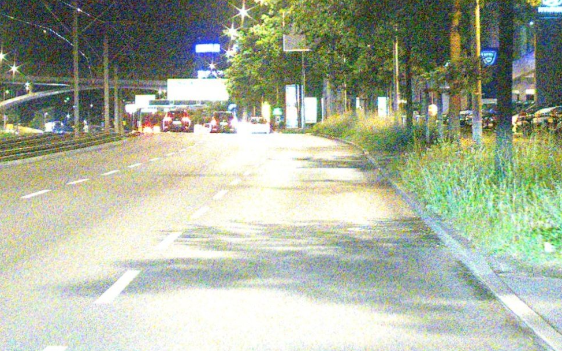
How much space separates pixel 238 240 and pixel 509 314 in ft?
27.6

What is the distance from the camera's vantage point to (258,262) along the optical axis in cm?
2012

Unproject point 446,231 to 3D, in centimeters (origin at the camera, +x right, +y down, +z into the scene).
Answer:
(210, 71, 2516)

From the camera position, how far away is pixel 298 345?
13.2 metres

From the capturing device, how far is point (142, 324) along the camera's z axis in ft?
47.3

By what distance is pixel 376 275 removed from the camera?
18.7 metres

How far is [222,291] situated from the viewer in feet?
56.3

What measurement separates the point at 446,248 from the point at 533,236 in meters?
2.29

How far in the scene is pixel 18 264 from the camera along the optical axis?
63.9 feet

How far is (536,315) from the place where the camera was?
15.2 m

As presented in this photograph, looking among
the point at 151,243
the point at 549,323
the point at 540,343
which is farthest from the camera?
the point at 151,243

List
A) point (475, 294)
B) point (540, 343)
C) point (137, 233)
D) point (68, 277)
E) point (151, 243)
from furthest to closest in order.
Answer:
point (137, 233), point (151, 243), point (68, 277), point (475, 294), point (540, 343)

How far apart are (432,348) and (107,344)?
2161 mm

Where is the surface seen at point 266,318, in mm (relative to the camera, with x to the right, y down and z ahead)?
(-111, 1083, 15111)

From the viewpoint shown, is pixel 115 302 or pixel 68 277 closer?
pixel 115 302

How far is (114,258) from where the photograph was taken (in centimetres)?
2072

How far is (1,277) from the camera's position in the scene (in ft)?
59.6

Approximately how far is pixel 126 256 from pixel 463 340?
7.54 meters

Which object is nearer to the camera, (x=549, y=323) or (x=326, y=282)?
(x=549, y=323)

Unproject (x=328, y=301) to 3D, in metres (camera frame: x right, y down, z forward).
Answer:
(0.39, 1.03, 16.34)

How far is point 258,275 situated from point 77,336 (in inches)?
205

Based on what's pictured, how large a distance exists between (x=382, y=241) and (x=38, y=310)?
8.73 metres
